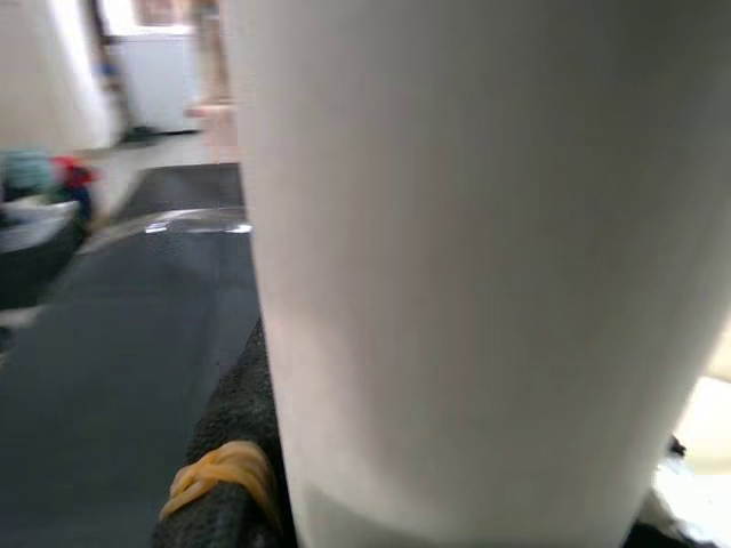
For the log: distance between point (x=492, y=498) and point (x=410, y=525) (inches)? Around 0.5 in.
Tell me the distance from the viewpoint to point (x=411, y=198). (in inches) I'd say 1.7 in.
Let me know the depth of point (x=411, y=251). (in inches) 1.7 in.
